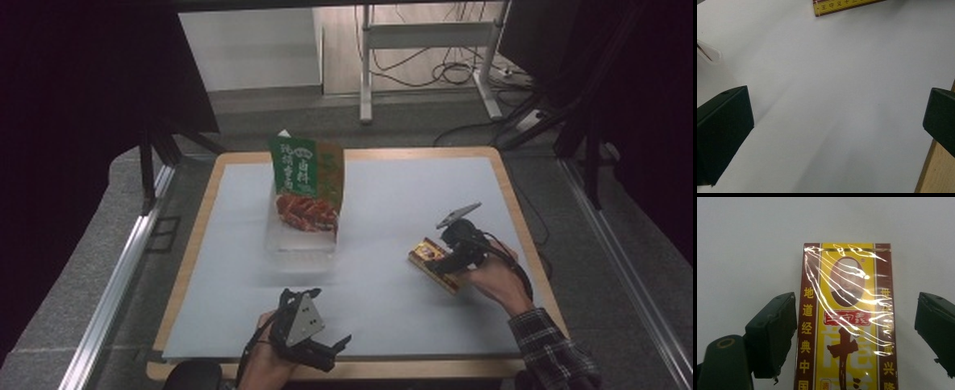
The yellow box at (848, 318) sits 10.2 cm from the camera.
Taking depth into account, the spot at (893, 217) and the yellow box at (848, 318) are 10.1 cm apart.
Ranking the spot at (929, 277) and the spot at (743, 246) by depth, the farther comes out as the spot at (743, 246).
